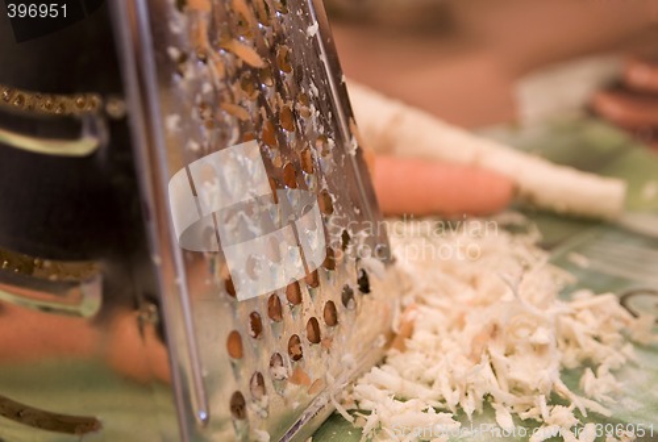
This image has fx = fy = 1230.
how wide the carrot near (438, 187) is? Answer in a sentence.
The breadth of the carrot near (438, 187) is about 2.5 centimeters.

